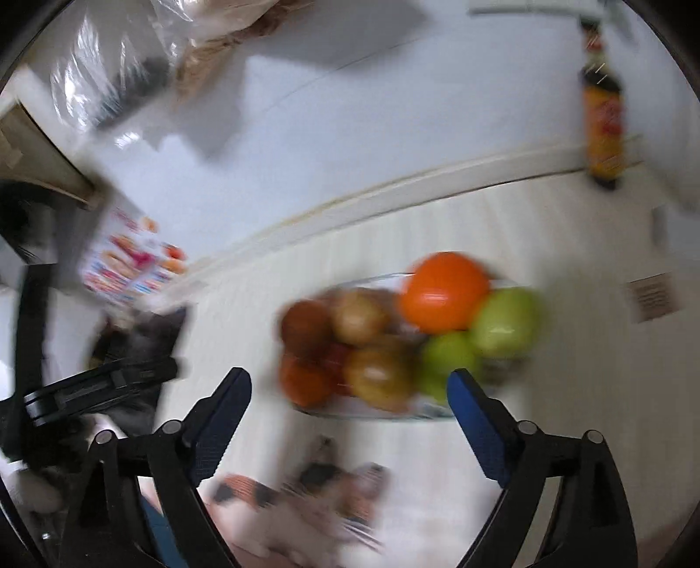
Along the viewing direction, how far away is pixel (x=398, y=460)?

Roughly 7.9 inches.

How much distance lies between pixel (x=202, y=408) and pixel (x=500, y=130), point to point?

Roughly 16.0 inches.

Work out how far pixel (x=500, y=130) is from the camera's viewpoint.

Roughly 10.5 inches.

